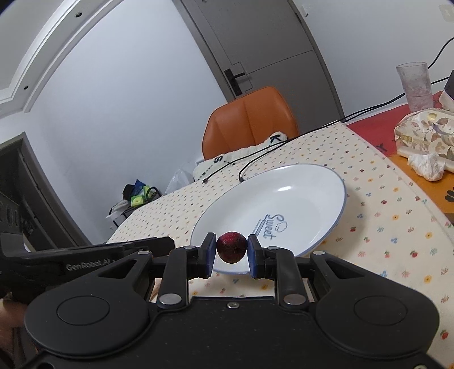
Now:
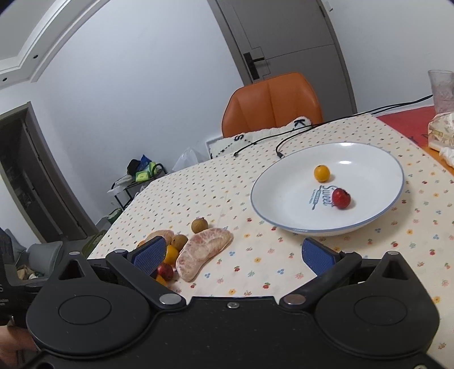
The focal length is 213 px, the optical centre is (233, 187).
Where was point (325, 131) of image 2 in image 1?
[291, 148]
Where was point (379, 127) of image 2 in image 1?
[347, 137]
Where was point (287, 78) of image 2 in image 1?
[261, 94]
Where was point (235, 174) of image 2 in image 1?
[199, 203]
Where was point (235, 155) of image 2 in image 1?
[204, 182]
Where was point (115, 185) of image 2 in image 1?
[112, 210]
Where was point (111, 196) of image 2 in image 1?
[110, 221]
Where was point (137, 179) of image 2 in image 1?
[132, 204]
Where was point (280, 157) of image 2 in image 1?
[240, 182]
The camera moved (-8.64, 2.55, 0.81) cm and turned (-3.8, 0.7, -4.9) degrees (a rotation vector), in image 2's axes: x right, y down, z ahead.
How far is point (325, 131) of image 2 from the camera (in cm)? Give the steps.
Same point in image 1: (291, 148)
Lens distortion: too large to triangulate
Depth ~ 48.5 cm
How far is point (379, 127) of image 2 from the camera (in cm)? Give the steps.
Same point in image 1: (347, 137)
Lens distortion: too large to triangulate
Depth ~ 38.7 cm
